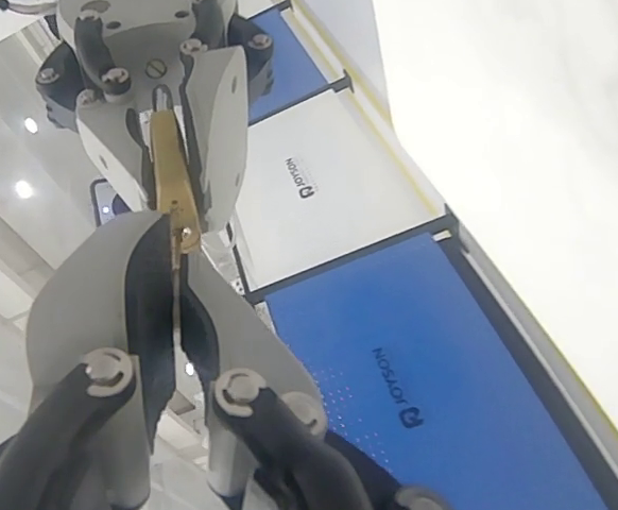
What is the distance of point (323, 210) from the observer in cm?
308.9

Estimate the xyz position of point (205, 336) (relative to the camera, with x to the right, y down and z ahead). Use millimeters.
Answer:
(-22, 17, 107)

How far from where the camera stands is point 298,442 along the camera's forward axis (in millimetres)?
83

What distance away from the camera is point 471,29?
48.0 centimetres

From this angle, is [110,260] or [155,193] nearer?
[110,260]

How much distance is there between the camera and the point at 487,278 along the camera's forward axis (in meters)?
2.61

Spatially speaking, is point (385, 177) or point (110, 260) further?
point (385, 177)

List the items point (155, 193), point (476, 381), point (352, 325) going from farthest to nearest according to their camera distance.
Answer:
point (352, 325) → point (476, 381) → point (155, 193)

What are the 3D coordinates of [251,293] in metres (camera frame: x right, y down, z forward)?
(-0.322, 0.217, 2.854)

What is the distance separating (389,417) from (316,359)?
41.8 cm

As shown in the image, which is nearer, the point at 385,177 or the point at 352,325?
the point at 352,325

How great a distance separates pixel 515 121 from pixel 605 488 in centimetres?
201.0

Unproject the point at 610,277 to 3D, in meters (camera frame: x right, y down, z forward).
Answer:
(0.228, 0.018, 0.439)

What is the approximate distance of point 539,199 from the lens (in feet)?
1.63

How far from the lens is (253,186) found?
10.900 ft

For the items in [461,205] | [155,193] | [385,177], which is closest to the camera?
[155,193]

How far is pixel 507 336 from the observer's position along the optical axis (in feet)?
7.94

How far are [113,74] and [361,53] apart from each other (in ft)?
10.57

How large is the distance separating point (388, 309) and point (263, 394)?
8.326ft

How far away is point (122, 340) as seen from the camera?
3.64 inches

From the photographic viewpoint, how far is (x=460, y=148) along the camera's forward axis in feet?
2.03

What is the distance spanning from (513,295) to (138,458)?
8.398ft

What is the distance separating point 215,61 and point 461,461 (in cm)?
225.2
